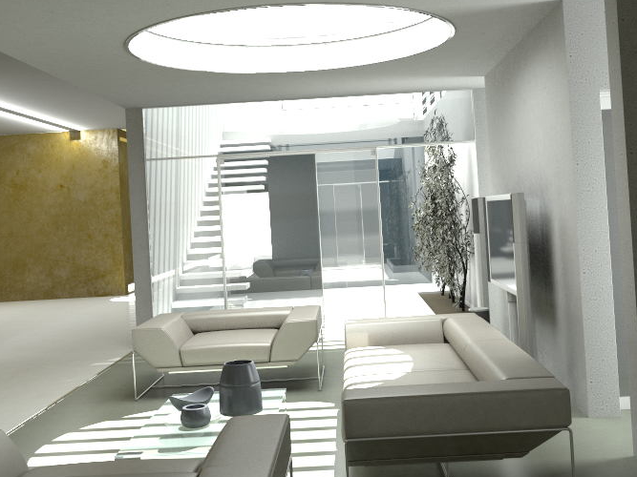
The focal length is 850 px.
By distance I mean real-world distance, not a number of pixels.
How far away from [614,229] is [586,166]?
0.50 metres

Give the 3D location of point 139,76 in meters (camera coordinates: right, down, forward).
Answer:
(-1.58, -1.43, 7.45)

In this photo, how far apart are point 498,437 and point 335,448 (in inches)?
59.0

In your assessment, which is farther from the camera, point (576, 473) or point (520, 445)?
point (576, 473)

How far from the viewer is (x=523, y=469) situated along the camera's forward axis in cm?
450

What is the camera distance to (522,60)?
263 inches

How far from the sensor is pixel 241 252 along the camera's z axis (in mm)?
9460

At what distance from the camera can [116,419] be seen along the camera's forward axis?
6224mm

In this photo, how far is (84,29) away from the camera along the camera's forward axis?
5.52 meters

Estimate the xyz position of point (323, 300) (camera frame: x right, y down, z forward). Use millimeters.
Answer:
(54, 690, 9444)

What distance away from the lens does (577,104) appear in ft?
17.7

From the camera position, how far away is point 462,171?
1056cm

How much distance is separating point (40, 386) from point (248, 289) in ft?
8.49

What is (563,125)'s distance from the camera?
5.56 m

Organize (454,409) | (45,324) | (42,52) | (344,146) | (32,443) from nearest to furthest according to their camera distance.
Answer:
(454,409) → (32,443) → (42,52) → (344,146) → (45,324)

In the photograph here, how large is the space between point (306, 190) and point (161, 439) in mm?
4966

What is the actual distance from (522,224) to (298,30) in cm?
268

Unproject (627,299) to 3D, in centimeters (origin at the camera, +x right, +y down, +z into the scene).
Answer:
(165, 32, 451)

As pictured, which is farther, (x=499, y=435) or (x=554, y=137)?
(x=554, y=137)

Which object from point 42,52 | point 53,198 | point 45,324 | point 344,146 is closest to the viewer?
point 42,52

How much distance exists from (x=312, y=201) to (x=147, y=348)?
320cm

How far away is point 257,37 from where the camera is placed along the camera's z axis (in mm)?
7351

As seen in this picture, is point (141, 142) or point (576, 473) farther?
point (141, 142)
